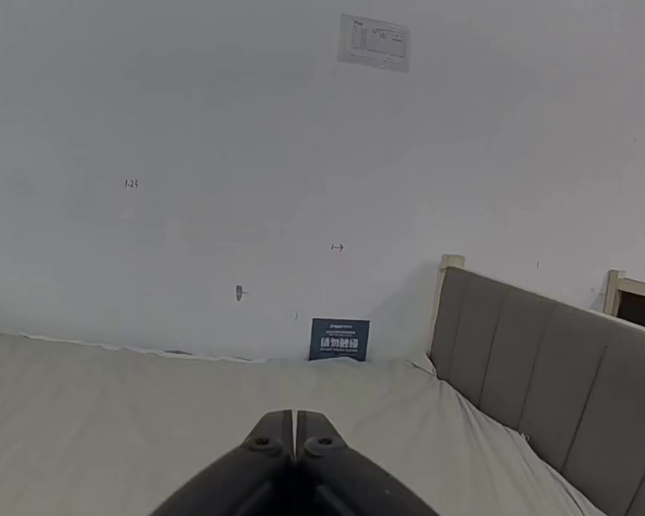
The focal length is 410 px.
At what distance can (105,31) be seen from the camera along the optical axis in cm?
96.2

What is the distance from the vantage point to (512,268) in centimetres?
129.6

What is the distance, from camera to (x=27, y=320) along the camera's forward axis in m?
1.02

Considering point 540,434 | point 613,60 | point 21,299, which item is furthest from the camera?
point 613,60

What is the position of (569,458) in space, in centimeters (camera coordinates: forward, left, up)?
(53.7, -40.8, -33.2)

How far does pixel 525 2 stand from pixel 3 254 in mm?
1996

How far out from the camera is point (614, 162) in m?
1.34

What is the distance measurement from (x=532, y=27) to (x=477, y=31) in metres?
0.27

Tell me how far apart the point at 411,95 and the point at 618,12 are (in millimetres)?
1237

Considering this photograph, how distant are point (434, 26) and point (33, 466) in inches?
59.34

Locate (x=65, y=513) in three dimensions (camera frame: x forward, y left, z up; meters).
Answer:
(0.395, 0.333, -0.345)

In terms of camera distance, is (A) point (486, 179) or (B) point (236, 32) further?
(A) point (486, 179)

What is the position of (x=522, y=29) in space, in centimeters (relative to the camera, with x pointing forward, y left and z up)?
(120.4, -73.6, 81.6)

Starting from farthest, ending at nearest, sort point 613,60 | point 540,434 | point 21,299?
point 613,60 > point 21,299 > point 540,434

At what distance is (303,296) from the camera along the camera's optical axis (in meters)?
1.18

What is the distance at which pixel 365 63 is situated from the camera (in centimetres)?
112.4

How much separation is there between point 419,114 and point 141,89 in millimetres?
834

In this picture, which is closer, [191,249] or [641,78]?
[191,249]

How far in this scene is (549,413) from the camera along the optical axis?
617 mm

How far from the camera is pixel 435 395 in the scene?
36.55 inches

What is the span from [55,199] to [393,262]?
40.58 inches

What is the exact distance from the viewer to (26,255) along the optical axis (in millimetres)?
1003

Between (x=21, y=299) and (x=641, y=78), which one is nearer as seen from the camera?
(x=21, y=299)
